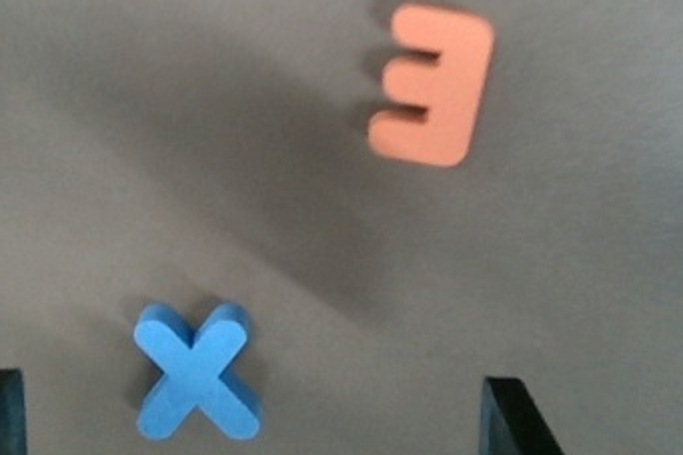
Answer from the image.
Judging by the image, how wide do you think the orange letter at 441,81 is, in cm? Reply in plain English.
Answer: Around 2.0 cm, I'd say.
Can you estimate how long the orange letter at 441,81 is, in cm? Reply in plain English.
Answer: I'd guess 3.2 cm.
